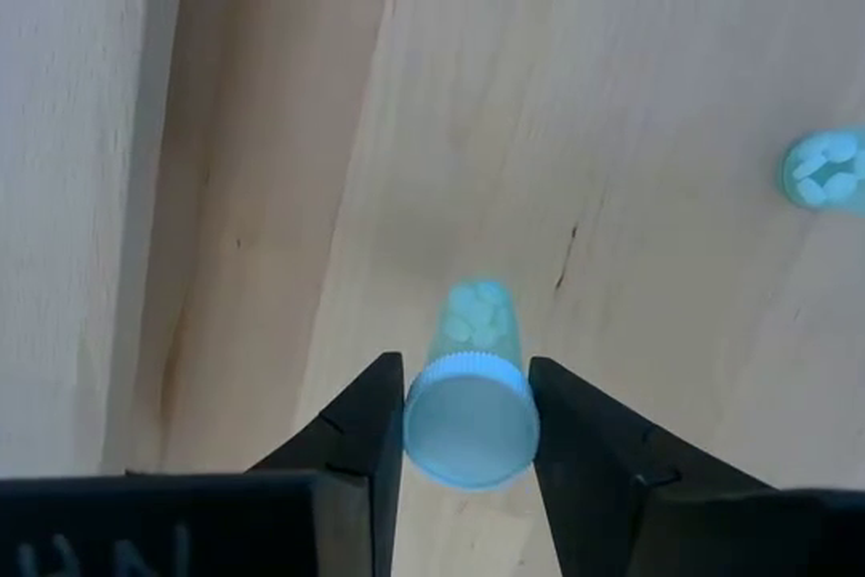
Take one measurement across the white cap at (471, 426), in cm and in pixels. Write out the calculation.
True span ~ 2.6 cm
Endpoints: (471, 351), (471, 489)
Apparent span = 489 - 351 = 138 px
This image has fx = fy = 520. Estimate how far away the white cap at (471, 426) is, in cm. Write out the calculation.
Depth = focal length * true span / apparent span = 520 * 2.6 / 138 = 9.8 cm
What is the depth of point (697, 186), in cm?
15.6
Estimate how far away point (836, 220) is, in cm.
15.3
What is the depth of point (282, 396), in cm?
19.0
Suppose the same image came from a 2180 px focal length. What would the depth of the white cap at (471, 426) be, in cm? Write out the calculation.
Depth = focal length * true span / apparent span = 2180 * 2.6 / 138 = 41.1 cm
